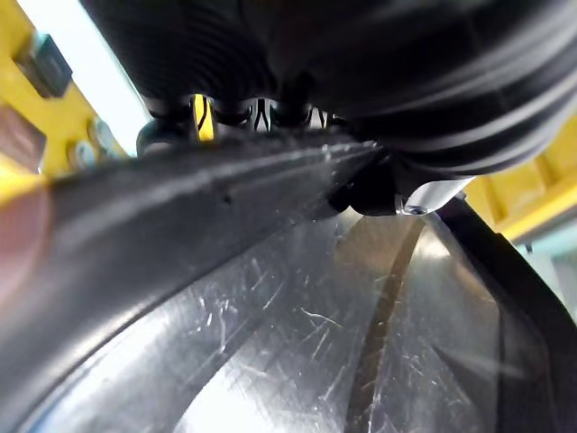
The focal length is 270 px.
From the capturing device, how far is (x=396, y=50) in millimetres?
42

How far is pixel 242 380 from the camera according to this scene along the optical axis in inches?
3.59

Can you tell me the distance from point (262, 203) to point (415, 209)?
5.7cm

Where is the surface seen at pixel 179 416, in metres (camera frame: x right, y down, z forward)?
(-0.043, 0.072, 0.104)

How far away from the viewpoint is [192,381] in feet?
0.276

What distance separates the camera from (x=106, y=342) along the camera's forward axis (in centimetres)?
6.2

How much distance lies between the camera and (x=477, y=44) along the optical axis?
37 millimetres

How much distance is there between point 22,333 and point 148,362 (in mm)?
38

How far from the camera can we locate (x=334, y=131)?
0.076m

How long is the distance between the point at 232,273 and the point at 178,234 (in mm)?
38

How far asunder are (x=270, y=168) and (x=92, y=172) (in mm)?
39

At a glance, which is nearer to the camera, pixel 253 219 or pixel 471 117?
pixel 471 117

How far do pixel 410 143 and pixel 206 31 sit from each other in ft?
0.147

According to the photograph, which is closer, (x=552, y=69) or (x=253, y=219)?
(x=552, y=69)

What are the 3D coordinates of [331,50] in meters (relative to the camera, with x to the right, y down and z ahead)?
(0.006, -0.029, 0.045)

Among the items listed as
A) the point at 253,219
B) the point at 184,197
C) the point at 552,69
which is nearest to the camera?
the point at 552,69

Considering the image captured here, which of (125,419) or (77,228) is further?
(125,419)

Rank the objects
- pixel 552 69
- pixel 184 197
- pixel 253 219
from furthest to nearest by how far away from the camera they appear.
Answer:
pixel 253 219
pixel 184 197
pixel 552 69

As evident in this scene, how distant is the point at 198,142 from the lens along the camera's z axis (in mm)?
68

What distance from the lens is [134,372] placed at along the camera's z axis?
2.91 inches

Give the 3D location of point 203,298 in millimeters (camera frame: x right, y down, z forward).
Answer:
(-32, 25, 95)

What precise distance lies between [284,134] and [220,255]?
0.038 meters

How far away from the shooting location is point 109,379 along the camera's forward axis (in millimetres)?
68
